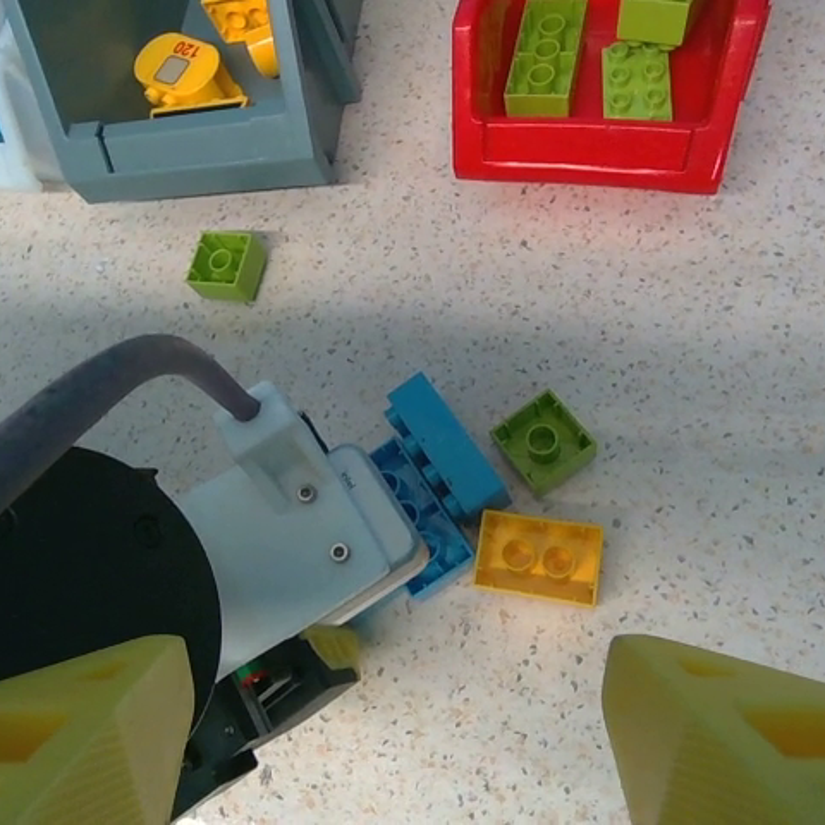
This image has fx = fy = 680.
In this photo, the way the small green brick seen at column 542, row 439 must go, left or right, to reach the grey bin seen at column 79, row 43 is left.
For horizontal centring in the image, the lime green brick seen at column 549, row 35 has to move to the left.
The grey bin seen at column 79, row 43 is the target; the vertical direction the small green brick seen at column 542, row 439 needs to travel in the image is up.
The way the lime green brick seen at column 549, row 35 must go, vertically in the frame, to land at the small green brick seen at column 542, row 439 is down.
